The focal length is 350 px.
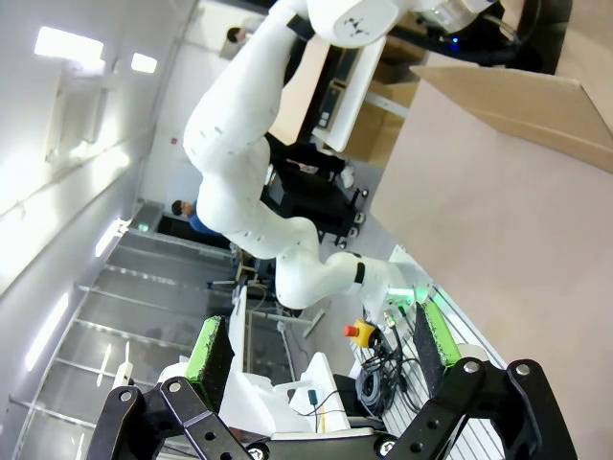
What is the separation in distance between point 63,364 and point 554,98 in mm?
3569

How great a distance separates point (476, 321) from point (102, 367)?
10.697 feet

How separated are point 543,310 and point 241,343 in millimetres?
2562

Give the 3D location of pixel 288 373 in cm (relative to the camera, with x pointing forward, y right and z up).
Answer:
(329.3, -18.3, -135.7)

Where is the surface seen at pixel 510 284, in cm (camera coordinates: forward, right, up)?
(49.2, 32.9, -7.6)

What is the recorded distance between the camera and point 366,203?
2.869m

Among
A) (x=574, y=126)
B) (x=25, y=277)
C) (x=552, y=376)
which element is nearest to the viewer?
(x=574, y=126)

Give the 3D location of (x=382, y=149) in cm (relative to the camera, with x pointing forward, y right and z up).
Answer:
(216.1, 48.7, 56.9)

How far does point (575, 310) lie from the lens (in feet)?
1.204

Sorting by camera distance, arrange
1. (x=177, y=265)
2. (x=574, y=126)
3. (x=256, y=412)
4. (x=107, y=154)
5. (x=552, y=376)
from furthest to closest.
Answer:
(x=177, y=265)
(x=107, y=154)
(x=256, y=412)
(x=552, y=376)
(x=574, y=126)

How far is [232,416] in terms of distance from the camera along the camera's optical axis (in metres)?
0.820

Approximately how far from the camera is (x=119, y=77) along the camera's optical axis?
2912mm

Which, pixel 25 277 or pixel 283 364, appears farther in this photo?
pixel 283 364

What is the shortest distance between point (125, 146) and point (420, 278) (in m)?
4.135

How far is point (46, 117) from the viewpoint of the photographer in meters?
1.797

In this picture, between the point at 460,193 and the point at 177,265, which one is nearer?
the point at 460,193

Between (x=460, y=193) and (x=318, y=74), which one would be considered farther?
(x=318, y=74)

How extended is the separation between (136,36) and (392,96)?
9.119 ft

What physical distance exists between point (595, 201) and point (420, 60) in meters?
2.499

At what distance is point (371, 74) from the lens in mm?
1406

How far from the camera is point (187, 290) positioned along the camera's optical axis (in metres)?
4.131

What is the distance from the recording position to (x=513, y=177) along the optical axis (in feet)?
1.739

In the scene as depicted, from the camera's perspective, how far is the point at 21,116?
1.489 metres
